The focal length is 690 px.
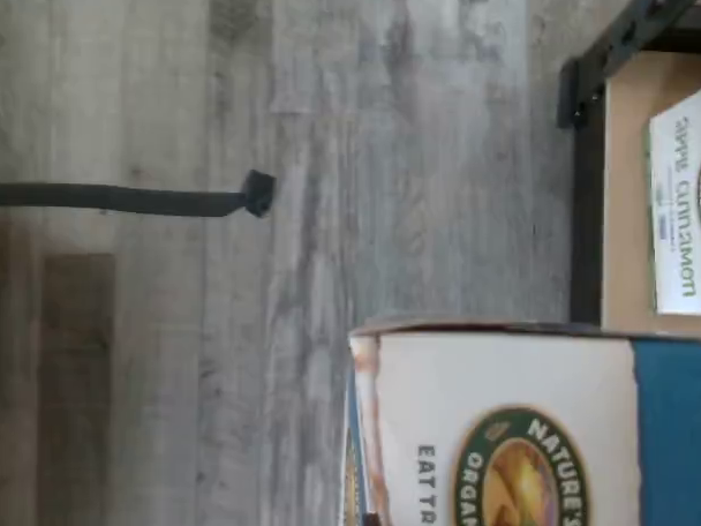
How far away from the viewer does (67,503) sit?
51.5cm

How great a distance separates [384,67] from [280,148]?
102mm

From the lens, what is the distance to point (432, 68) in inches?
21.38

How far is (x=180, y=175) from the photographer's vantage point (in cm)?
53.7

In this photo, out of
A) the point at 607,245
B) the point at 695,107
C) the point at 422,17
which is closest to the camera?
the point at 695,107

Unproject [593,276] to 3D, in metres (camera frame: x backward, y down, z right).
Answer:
(-0.472, 0.009, 0.165)

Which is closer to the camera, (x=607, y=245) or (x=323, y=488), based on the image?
(x=607, y=245)

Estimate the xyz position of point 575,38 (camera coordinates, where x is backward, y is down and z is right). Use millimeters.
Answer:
(-545, -174, 175)

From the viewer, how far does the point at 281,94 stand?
542mm

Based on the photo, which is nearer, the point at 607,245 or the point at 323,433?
the point at 607,245

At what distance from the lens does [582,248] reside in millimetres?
499

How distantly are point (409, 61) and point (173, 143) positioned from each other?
0.193 metres

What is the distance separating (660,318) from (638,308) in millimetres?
15

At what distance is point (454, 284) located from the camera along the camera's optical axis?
0.527m

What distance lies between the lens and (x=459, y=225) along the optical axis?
532 mm

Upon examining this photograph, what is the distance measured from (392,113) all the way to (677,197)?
0.220 meters

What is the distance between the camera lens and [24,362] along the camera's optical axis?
525 mm

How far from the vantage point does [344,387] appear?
1.706 feet

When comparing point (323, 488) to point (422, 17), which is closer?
point (323, 488)

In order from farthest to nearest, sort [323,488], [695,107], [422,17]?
1. [422,17]
2. [323,488]
3. [695,107]

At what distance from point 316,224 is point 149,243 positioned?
5.04 inches

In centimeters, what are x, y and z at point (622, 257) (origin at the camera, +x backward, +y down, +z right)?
(-45.0, -0.3, 17.5)

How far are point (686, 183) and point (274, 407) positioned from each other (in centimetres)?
31.6
